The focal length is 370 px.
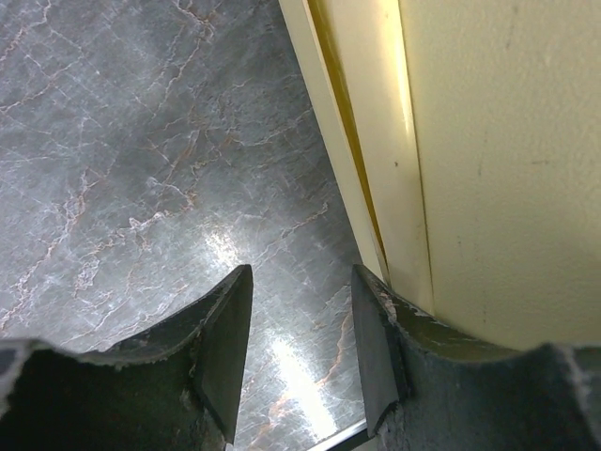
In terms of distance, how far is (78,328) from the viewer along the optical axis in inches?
8.31

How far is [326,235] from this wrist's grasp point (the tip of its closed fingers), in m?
0.089

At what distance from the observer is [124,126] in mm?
184

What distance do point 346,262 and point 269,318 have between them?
0.063 metres

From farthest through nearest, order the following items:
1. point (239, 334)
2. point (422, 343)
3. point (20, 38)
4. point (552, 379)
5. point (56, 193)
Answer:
point (56, 193)
point (20, 38)
point (239, 334)
point (422, 343)
point (552, 379)

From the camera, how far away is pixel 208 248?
8.55 inches

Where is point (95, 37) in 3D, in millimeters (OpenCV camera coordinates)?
(-98, -87, 168)

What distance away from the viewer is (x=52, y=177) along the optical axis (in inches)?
7.18

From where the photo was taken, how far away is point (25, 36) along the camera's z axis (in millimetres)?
161

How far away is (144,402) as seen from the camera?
0.171 feet

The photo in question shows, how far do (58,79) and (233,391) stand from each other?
0.163 meters

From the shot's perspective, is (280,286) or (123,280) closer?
(123,280)

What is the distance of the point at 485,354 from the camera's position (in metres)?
0.064

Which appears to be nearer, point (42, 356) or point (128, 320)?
point (42, 356)

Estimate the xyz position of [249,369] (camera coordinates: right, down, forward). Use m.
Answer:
(-0.040, 0.101, 0.254)

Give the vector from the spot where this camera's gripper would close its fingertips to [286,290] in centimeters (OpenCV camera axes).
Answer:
(-1.0, 2.4, 9.2)

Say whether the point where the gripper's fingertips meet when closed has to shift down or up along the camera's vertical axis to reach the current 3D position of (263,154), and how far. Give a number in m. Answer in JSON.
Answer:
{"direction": "up", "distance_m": 0.059}

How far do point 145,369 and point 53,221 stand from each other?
17.8 cm

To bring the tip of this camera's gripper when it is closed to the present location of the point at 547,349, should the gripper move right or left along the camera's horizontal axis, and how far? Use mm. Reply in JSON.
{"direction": "right", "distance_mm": 25}

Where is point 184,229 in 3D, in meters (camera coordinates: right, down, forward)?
(-0.070, 0.003, 0.209)

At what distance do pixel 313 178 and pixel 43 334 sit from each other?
179mm

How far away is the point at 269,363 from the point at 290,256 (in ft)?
0.268

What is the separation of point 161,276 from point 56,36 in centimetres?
13.0

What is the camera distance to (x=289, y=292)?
0.796ft

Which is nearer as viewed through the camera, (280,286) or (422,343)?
(422,343)

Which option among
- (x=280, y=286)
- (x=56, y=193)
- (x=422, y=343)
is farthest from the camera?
(x=280, y=286)

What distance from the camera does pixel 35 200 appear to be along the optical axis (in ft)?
0.602
